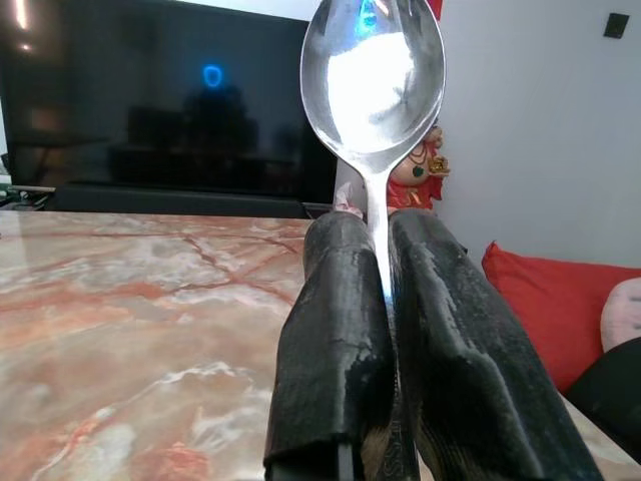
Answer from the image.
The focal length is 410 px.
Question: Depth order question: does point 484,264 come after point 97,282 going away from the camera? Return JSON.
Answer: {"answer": true}

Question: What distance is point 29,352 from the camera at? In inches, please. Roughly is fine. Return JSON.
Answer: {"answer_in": 14}

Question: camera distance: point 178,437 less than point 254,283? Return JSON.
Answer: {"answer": true}

